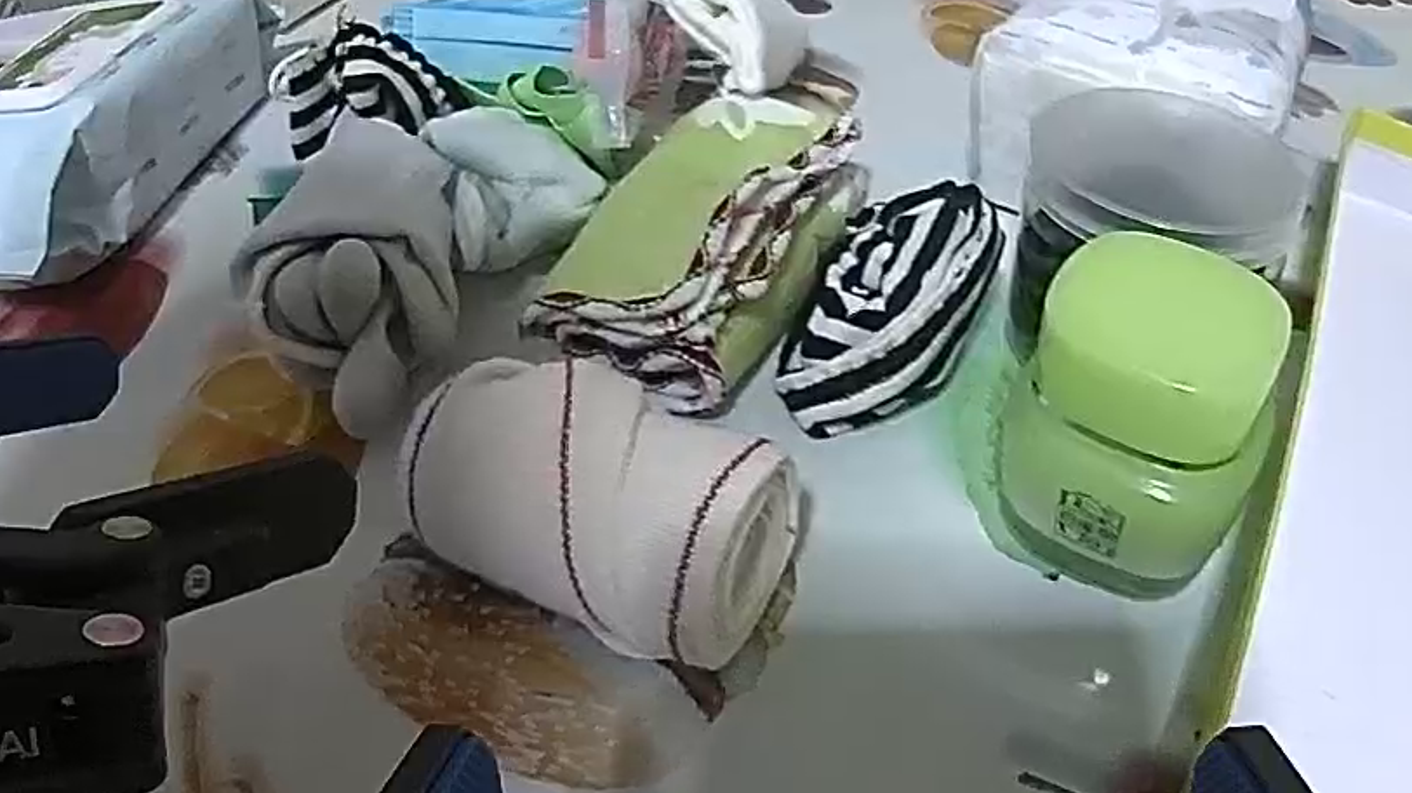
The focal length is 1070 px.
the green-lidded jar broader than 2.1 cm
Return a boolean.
True
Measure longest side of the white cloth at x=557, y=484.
7.8 cm.
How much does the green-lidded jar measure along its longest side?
7.3 cm.
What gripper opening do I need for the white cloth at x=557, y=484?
4.4 cm.
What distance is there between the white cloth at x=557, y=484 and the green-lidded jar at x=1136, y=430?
10.6 cm.
